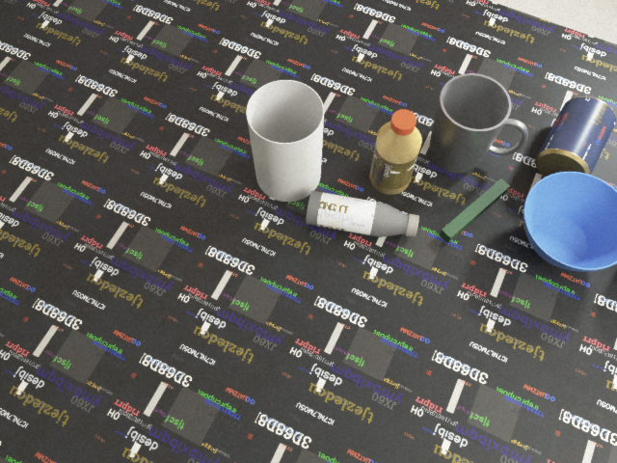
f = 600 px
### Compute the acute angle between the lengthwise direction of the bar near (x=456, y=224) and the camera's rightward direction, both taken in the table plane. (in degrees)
41°

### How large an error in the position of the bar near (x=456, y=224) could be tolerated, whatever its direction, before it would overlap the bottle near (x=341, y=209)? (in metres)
0.03 m

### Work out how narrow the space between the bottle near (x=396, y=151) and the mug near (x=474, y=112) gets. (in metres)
0.03 m

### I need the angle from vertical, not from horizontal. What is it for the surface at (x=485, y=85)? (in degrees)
1°

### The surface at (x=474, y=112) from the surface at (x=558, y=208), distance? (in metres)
0.18 m

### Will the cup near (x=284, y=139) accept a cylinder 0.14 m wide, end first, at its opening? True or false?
False

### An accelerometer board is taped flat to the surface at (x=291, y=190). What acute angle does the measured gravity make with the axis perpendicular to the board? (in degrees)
90°

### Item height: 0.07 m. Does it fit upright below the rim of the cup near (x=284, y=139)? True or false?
True

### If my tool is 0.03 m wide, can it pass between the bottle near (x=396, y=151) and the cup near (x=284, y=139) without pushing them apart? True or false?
True

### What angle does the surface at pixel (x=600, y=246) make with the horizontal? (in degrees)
59°

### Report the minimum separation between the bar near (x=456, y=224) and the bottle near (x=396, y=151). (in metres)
0.08 m

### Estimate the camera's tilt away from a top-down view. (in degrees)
25°

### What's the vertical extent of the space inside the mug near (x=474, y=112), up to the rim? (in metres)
0.11 m

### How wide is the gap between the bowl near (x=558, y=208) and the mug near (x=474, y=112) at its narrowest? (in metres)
0.06 m

